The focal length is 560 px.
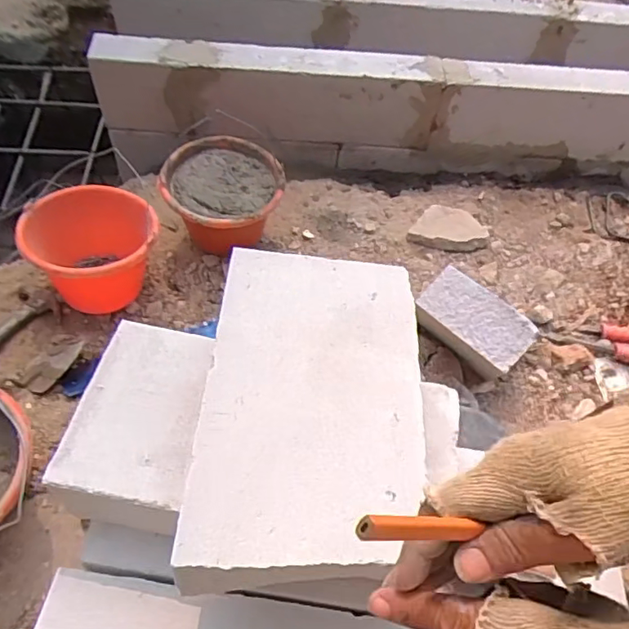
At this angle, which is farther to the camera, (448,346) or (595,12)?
(595,12)

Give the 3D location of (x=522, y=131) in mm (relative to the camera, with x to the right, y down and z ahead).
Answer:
(526, -462, 1416)

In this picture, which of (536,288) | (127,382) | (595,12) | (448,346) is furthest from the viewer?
(595,12)

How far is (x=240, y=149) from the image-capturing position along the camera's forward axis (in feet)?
3.870

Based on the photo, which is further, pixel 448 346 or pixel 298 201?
pixel 298 201

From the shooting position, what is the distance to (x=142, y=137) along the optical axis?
143.2cm

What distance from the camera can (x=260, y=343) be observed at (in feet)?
1.784

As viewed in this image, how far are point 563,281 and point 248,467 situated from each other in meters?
1.033

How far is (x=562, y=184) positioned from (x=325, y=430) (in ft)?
4.339

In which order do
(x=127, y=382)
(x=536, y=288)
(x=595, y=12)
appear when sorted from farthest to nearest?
(x=595, y=12), (x=536, y=288), (x=127, y=382)

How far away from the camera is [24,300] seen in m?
1.084

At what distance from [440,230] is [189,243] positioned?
0.561 meters

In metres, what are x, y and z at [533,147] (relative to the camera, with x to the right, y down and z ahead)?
(0.570, -0.434, 1.455)

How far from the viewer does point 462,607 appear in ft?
0.926

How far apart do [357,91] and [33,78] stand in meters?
1.309

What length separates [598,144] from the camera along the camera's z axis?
1.450 metres

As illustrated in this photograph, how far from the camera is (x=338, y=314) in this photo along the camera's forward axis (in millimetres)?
574

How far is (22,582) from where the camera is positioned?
2.745 feet

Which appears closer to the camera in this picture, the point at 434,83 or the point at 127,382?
the point at 127,382

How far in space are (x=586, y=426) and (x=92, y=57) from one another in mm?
1334

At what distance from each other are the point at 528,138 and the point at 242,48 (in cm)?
74.7

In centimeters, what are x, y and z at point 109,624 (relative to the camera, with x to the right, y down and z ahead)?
(-20.6, 31.3, 56.5)

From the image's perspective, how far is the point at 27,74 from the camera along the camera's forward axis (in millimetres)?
1942
